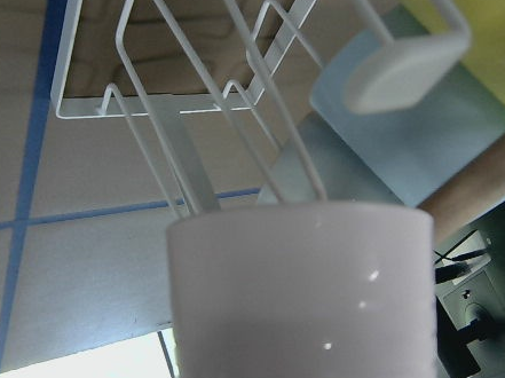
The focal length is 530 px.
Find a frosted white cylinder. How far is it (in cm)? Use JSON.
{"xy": [301, 301], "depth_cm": 9.9}
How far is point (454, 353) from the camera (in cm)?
66.9
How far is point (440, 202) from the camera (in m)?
0.156
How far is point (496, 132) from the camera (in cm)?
19.0
